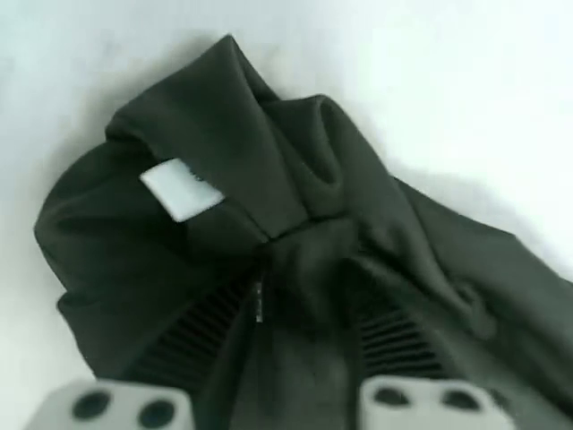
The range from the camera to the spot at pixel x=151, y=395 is 7.2 cm.
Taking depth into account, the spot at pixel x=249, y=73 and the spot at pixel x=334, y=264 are 6.8 cm apart.
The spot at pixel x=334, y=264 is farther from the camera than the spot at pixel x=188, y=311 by 2.9 cm.
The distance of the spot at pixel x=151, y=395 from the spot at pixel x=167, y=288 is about 7.0 cm.
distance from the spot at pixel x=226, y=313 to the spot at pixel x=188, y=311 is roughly 1.0 cm
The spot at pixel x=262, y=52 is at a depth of 13.2 cm.
